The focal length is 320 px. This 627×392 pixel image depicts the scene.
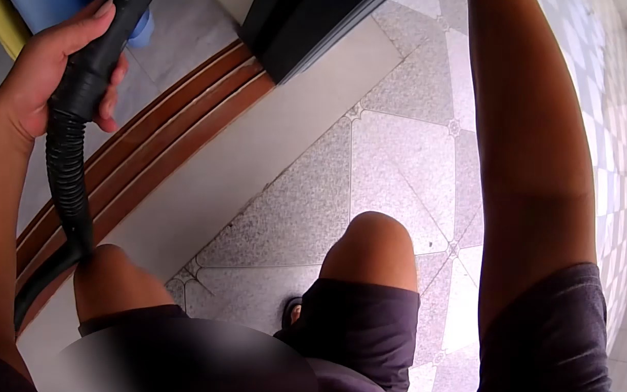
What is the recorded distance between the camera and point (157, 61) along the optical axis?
61.6cm

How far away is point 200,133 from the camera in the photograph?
0.670 metres

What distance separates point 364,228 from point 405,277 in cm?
10.4

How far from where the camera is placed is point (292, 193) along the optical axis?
2.557ft

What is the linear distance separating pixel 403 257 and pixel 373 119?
502 millimetres

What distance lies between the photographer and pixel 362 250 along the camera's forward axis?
0.483 metres

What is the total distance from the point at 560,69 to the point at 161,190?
0.715 meters

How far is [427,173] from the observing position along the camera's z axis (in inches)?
37.47

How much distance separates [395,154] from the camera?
905 millimetres

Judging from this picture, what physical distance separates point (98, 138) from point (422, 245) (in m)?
0.936

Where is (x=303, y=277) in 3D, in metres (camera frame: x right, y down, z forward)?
(-0.025, 0.209, 0.791)

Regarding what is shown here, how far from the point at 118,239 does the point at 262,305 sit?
37.5 centimetres

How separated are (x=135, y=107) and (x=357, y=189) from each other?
1.974 feet

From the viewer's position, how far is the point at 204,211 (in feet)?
2.264

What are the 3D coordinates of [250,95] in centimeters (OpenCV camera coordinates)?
(-15.1, -23.8, 71.3)

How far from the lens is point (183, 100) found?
0.650 meters

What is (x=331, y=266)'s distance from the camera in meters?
0.518

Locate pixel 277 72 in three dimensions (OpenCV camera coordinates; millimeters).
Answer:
(-85, -290, 699)
